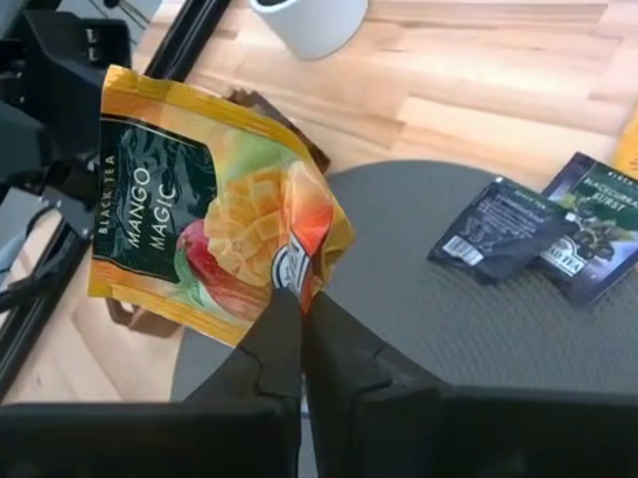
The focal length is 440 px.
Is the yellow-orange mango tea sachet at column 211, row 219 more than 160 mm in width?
no

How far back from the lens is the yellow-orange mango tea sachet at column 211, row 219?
That's 109 mm.

